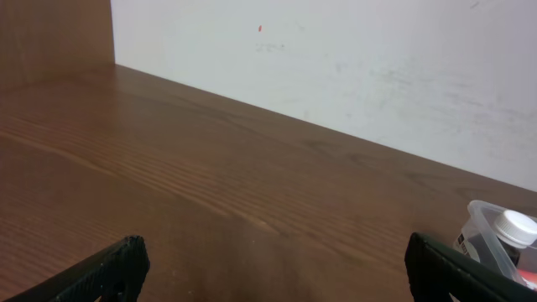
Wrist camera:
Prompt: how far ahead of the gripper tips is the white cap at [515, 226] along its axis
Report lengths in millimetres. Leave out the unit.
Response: 118

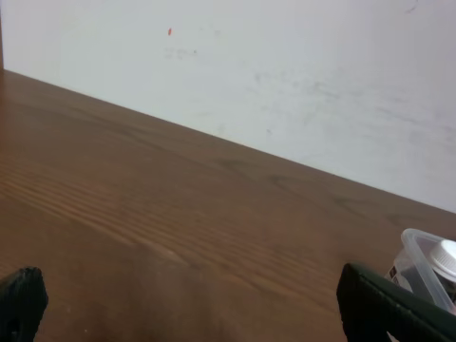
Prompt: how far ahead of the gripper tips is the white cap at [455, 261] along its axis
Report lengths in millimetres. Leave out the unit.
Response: 118

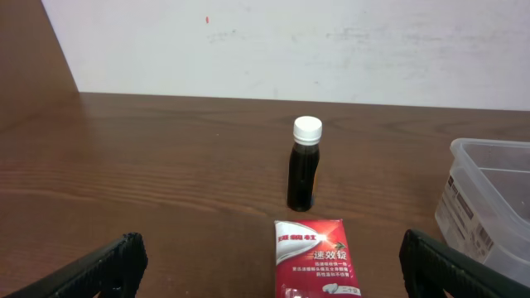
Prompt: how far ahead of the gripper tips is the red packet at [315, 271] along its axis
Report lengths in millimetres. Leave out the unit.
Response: 86

